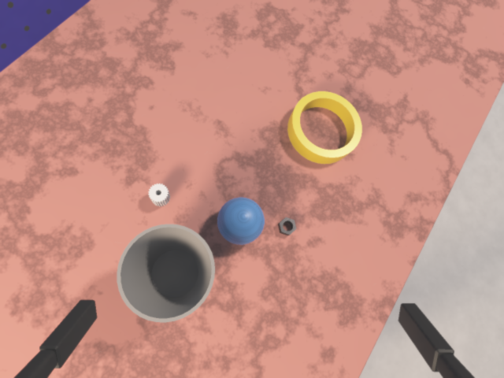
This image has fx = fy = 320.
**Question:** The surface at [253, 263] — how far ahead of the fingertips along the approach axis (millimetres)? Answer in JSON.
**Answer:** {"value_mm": 254}

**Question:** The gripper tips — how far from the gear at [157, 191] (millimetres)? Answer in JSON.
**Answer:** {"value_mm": 286}

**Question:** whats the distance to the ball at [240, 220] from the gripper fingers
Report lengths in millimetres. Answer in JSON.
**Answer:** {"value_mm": 234}

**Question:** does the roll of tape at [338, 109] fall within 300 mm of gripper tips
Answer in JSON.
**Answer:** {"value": false}

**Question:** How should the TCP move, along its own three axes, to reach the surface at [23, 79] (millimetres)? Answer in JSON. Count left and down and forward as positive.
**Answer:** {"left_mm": 284, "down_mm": -94, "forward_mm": 331}

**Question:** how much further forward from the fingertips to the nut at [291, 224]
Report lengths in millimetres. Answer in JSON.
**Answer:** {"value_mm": 279}

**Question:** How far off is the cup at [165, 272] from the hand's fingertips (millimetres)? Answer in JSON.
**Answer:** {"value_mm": 278}

